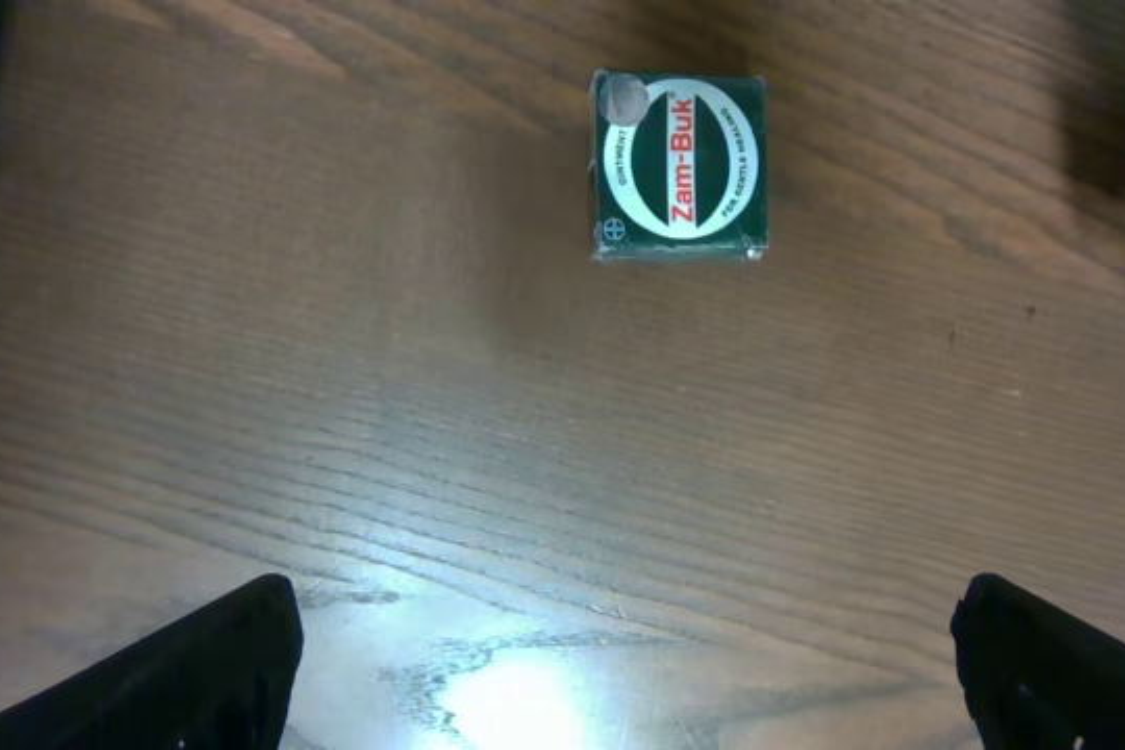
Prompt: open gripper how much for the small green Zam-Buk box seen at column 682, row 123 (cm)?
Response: 6.2 centimeters.

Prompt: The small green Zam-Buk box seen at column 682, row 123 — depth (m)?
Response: 0.238 meters.

